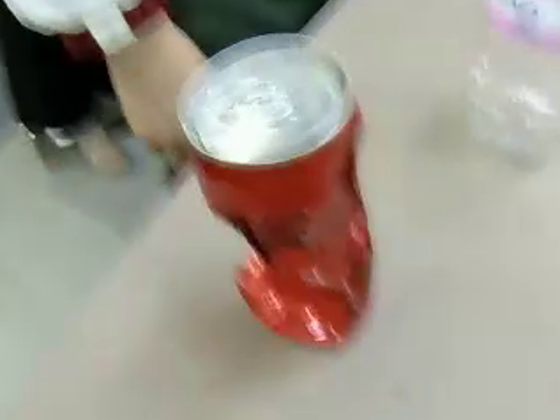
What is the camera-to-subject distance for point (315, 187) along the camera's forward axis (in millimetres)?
187

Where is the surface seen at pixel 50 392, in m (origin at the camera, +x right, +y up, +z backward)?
(-0.098, -0.077, -0.254)

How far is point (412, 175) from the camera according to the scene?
0.329 metres

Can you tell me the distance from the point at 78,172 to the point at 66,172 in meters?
0.032

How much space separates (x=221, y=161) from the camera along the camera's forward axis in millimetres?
181

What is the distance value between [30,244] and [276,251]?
49.33 inches

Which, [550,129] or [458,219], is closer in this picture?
[458,219]

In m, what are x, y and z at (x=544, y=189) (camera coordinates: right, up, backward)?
(0.142, 0.014, -0.325)

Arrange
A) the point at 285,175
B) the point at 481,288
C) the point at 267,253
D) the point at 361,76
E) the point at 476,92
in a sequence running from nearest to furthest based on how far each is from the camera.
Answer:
the point at 285,175, the point at 267,253, the point at 481,288, the point at 476,92, the point at 361,76

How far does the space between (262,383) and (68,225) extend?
47.78 inches

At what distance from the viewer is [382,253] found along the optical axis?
29.8cm

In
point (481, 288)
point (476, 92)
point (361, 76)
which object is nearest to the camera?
point (481, 288)

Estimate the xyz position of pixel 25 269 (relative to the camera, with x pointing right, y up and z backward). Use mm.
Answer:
(-548, -120, -1304)

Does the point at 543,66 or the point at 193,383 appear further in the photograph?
the point at 543,66

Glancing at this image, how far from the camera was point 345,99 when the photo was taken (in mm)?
184

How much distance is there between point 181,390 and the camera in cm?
25.5

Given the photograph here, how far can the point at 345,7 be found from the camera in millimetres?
421

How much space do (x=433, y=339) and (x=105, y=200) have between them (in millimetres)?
1239

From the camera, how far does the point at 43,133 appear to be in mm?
1368

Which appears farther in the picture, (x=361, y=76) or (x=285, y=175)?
(x=361, y=76)

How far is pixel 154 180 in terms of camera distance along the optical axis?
56.95 inches

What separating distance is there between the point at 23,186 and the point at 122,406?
52.39 inches

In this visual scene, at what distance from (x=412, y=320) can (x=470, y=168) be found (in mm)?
100
